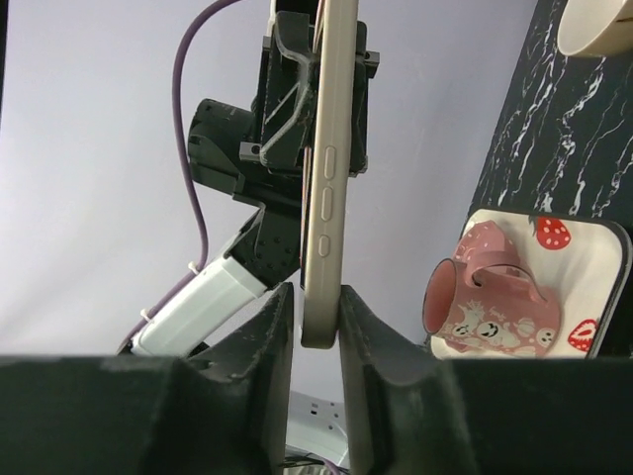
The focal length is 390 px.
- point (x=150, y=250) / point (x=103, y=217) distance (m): 0.118
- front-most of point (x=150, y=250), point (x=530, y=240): point (x=530, y=240)
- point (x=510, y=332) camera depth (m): 0.388
